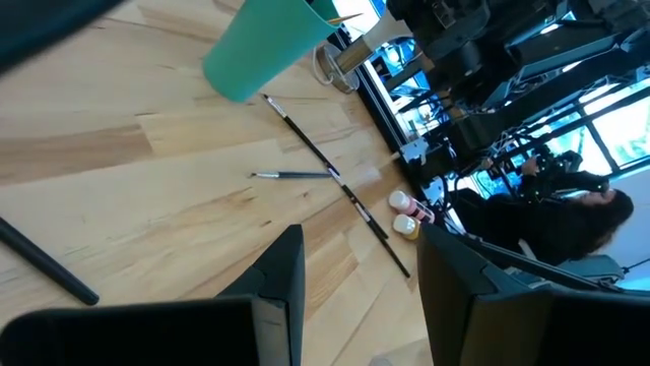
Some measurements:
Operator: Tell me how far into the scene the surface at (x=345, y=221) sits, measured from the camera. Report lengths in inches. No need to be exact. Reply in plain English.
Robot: As far as I can tell, the surface at (x=345, y=221) is 16 inches from the camera.
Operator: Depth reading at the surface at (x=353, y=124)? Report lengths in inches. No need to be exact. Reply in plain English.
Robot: The distance from the camera to the surface at (x=353, y=124) is 22 inches.
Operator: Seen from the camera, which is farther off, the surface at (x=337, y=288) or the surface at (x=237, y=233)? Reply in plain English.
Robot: Given the surface at (x=337, y=288) and the surface at (x=237, y=233), the farther one from the lens is the surface at (x=337, y=288).
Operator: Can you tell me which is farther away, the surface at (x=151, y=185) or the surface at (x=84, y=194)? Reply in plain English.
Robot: Between the surface at (x=84, y=194) and the surface at (x=151, y=185), the one that lies farther from the camera is the surface at (x=151, y=185).
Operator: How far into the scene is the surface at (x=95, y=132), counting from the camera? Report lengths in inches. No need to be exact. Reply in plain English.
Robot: As far as I can tell, the surface at (x=95, y=132) is 9 inches from the camera.
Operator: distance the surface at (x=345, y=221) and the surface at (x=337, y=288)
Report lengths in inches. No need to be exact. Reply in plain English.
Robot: Between the surface at (x=345, y=221) and the surface at (x=337, y=288), the distance is 4 inches.
